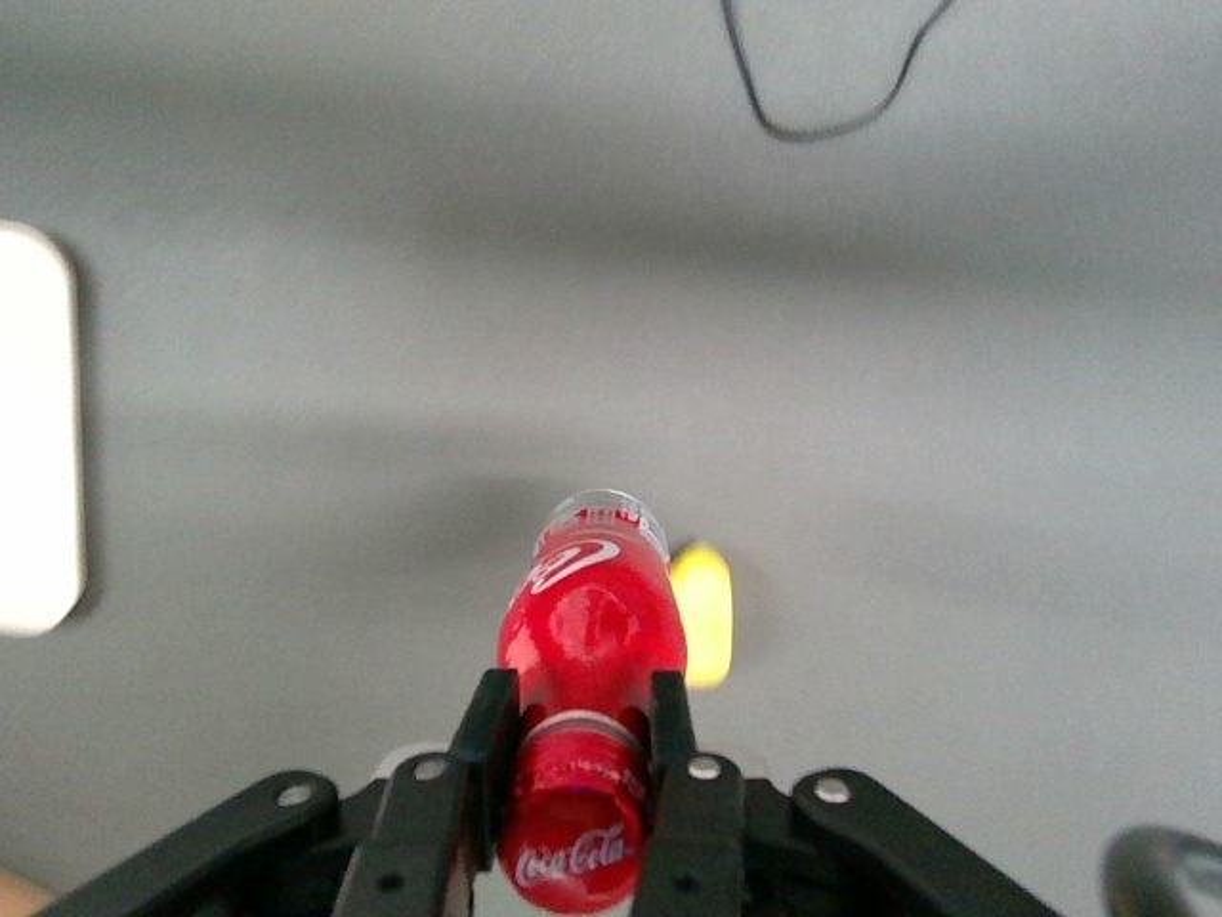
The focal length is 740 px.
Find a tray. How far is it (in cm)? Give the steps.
Position in the image: (35, 461)
Endpoints: (43, 235), (43, 633)
Apparent span = 633 - 235 = 398 px
Physical span ≈ 26.7 cm
Distance = focal length * physical span / apparent span = 740 * 26.7 / 398 = 49.6 cm
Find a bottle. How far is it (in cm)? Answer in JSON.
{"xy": [583, 612], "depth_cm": 16.9}
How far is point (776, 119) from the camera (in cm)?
44.0
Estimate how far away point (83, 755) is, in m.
0.527
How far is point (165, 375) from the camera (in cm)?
47.3
